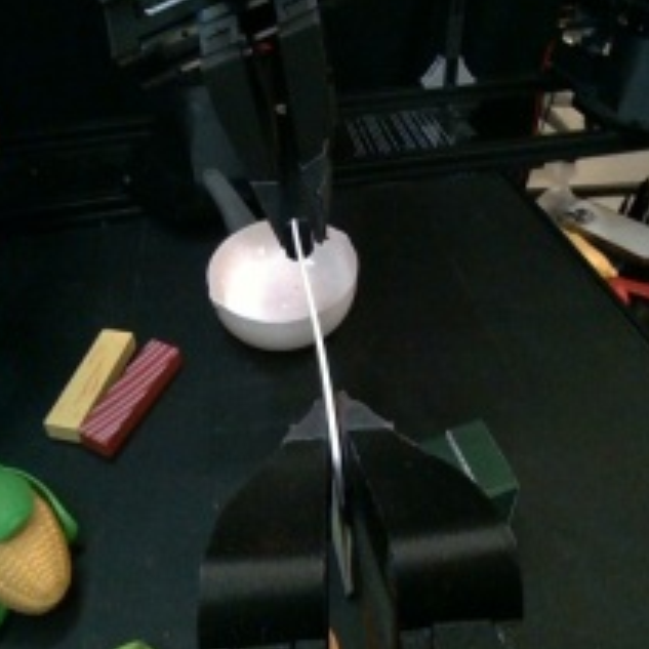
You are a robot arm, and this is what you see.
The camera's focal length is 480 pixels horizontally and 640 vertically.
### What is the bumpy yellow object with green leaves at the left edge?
A toy corn cob.

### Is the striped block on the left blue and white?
No, the striped block is red with pale stripes.

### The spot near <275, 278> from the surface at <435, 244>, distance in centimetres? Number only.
15.7

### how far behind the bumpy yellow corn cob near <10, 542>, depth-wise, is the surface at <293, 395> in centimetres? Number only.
11.2

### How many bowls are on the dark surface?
There is one bowl.

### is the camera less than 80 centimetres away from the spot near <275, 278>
Yep.

